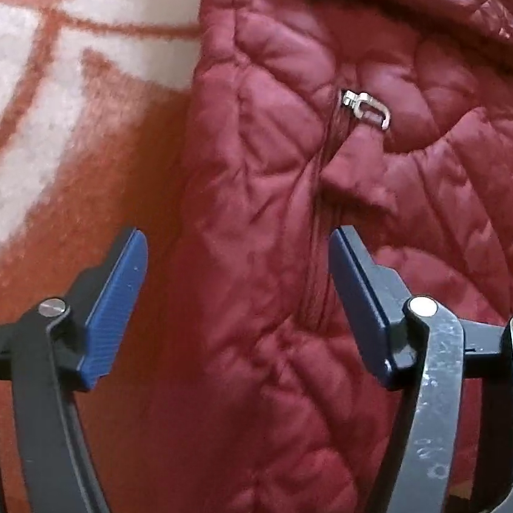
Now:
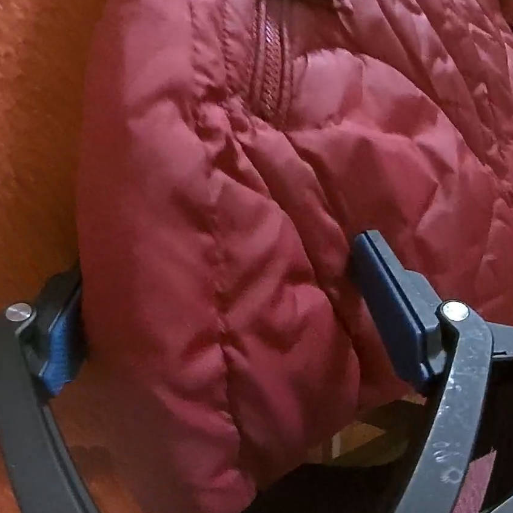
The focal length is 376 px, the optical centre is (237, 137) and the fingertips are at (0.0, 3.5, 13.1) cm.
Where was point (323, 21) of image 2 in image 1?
[370, 224]
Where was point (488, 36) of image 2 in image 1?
out of view
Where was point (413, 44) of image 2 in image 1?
[452, 226]
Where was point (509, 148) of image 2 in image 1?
out of view
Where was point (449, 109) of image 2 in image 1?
[478, 280]
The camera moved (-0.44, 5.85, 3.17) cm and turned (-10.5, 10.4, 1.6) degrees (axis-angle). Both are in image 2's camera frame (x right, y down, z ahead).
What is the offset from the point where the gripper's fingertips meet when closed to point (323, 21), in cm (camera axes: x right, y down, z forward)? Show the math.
Match in image 1: (370, 224)
Lens distortion: too large to triangulate
Estimated depth ≈ 14.7 cm
Right of the camera ≈ 3.6 cm
Down from the camera ≈ -4.8 cm
From the fingertips = (right, down, depth) - fingertips = (3.6, -4.8, 14.7) - (0.0, 3.5, 13.1) = (3.6, -8.3, 1.6) cm
Would closing now pinch that exact spot? no
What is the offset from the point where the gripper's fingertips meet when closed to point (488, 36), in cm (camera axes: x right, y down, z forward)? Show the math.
Match in image 1: out of view, so can't triangulate
Estimated depth ≈ 23.7 cm
Right of the camera ≈ 19.6 cm
Down from the camera ≈ -7.8 cm
From the fingertips = (right, down, depth) - fingertips = (19.6, -7.8, 23.7) - (0.0, 3.5, 13.1) = (19.6, -11.3, 10.6) cm
Would closing now pinch that exact spot? no
